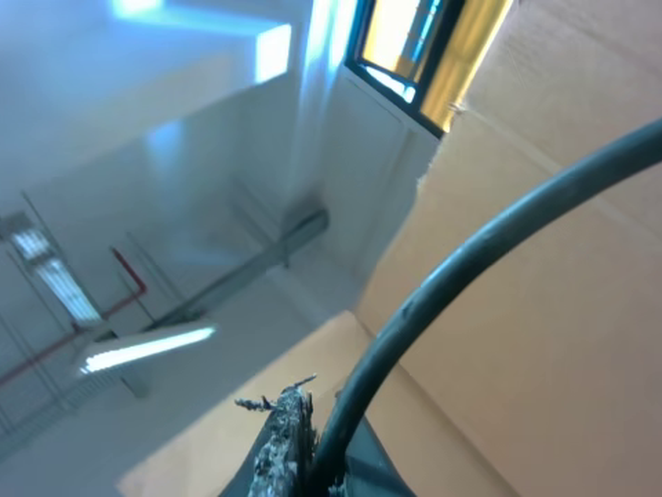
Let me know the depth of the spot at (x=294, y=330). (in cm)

Around 453.7 centimetres

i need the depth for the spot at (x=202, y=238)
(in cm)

Around 472.4 centimetres

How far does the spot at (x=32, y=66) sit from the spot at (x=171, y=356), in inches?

Around 109.6 inches

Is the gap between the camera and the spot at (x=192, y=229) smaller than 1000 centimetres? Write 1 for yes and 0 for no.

1

